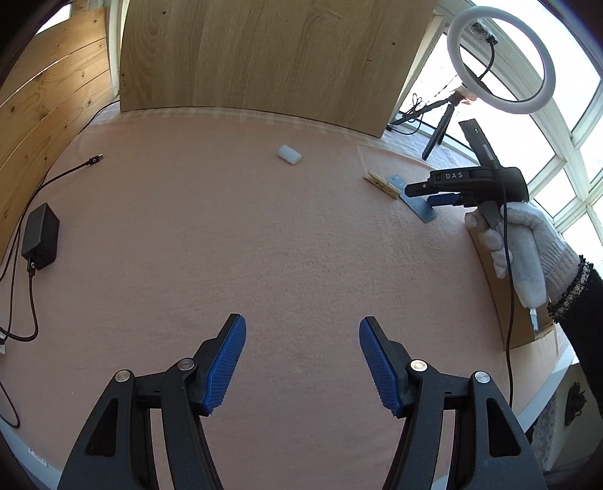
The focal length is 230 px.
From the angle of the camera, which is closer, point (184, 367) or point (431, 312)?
point (184, 367)

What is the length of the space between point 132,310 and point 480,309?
0.433 metres

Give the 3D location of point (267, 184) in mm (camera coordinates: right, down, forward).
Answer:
(-44, -88, 271)

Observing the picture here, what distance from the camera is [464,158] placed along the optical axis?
562 millimetres

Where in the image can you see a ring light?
(501,60)

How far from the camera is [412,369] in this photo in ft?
0.227

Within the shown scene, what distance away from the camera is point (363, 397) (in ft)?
0.586

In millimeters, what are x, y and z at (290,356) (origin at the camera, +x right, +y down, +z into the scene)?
(-11, 84, 184)

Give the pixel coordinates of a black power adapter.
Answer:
(39,235)

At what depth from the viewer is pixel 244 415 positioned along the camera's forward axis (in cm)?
15.0

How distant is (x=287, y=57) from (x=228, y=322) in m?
0.413

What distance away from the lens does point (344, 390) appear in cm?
17.9

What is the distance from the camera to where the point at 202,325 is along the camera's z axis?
178 millimetres

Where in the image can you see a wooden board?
(264,56)

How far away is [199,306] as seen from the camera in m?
0.185

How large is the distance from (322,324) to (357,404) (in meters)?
0.084

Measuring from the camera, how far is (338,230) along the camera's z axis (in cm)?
26.4

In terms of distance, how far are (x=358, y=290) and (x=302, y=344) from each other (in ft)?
0.267

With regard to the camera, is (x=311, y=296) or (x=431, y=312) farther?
(x=431, y=312)

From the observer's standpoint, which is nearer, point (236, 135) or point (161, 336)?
point (161, 336)
